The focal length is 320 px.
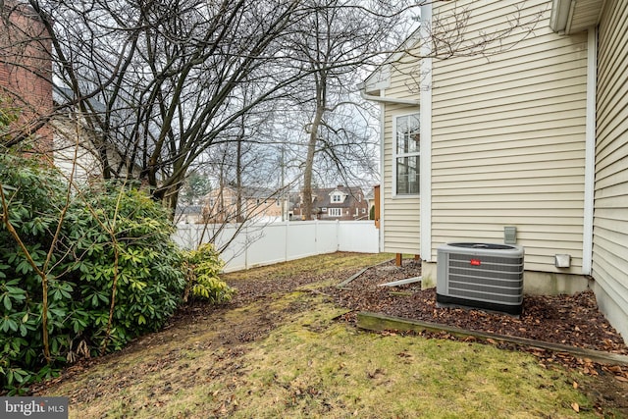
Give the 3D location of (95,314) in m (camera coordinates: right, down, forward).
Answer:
(-2.37, 1.14, 3.48)

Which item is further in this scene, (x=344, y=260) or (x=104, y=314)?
(x=344, y=260)

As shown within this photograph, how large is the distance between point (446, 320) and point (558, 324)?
1.00m

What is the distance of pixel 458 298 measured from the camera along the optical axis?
11.7ft

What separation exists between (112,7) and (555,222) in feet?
19.7

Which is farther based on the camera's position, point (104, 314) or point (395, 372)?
point (104, 314)

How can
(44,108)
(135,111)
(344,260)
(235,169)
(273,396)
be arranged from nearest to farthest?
(273,396) < (44,108) < (135,111) < (235,169) < (344,260)

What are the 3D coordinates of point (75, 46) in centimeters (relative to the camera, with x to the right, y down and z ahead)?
(-314, -214, 422)

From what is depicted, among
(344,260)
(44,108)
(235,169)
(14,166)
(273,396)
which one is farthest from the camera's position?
(344,260)

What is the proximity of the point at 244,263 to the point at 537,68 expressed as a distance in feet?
25.9

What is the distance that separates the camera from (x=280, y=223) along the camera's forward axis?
35.0ft

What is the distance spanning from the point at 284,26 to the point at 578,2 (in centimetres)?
324

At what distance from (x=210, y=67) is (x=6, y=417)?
4327 millimetres

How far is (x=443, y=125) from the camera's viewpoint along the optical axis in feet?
15.7

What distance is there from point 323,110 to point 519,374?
9351 mm

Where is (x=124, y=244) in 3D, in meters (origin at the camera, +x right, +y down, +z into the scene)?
(-2.21, 0.41, 3.73)

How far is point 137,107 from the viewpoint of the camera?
425 cm

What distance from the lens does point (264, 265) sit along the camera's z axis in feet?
32.5

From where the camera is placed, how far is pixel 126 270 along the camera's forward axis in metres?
3.66

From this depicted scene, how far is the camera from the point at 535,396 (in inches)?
83.9

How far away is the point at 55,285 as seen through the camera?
10.5 ft

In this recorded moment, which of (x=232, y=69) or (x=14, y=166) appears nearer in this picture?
(x=14, y=166)

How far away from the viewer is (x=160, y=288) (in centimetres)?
398
